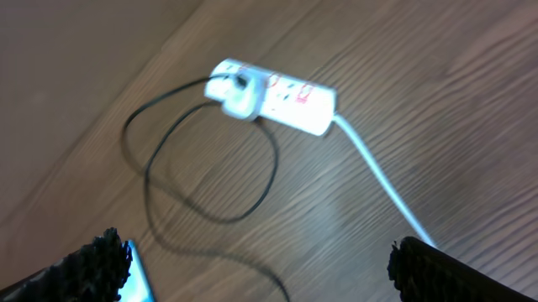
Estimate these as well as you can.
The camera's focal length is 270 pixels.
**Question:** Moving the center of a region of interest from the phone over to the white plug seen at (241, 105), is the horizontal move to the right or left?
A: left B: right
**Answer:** B: right

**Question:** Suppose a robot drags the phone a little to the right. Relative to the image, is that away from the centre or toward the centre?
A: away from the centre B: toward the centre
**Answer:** B: toward the centre

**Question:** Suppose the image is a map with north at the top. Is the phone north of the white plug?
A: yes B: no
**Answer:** B: no

